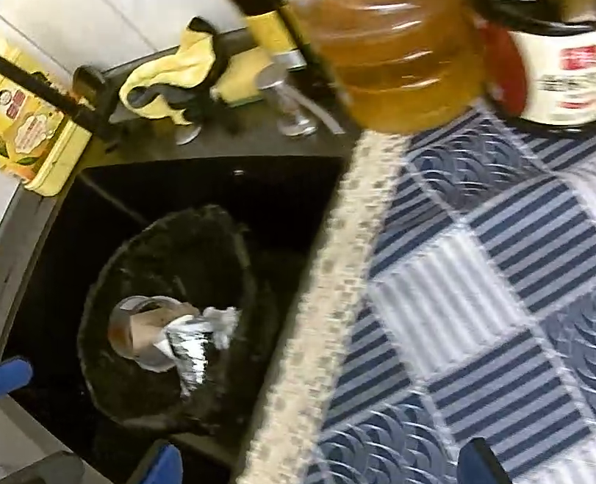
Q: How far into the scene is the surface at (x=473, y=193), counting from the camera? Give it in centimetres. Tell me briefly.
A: Depth: 27.8 cm.
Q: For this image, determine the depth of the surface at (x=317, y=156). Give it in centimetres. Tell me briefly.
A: The camera is 35.9 cm from the surface at (x=317, y=156).
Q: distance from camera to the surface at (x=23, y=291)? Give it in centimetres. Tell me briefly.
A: 50.6 cm, roughly.
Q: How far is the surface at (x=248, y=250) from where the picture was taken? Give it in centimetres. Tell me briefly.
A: Around 43.4 cm.
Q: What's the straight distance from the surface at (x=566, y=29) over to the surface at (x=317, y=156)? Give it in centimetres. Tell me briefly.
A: I'd say 21.3 cm.
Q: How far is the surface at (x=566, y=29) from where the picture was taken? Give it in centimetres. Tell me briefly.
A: Close to 19.3 cm.
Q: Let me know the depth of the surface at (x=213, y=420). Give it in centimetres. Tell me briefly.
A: 36.9 cm or so.
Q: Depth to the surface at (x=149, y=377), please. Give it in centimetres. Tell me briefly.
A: 51.5 cm or so.
